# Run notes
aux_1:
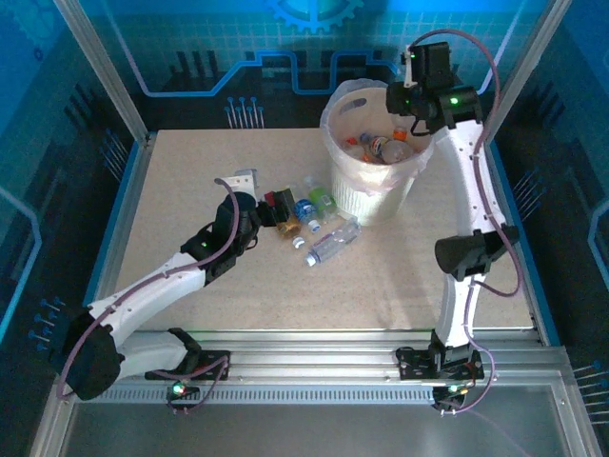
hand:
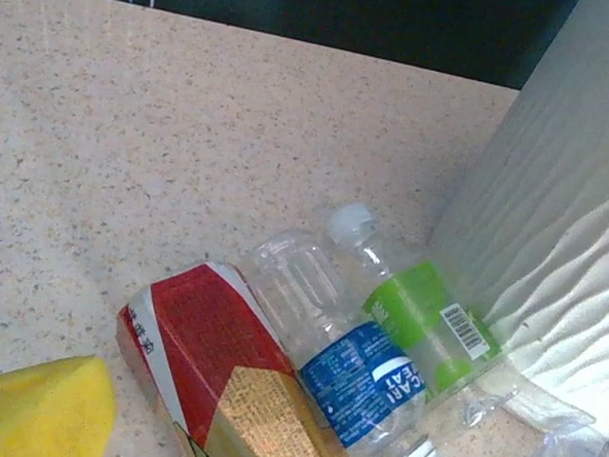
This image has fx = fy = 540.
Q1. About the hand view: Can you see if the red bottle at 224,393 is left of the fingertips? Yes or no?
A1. yes

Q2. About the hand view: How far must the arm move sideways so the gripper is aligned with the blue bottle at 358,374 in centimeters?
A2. left 0.9 cm

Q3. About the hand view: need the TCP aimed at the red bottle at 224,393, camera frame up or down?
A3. down

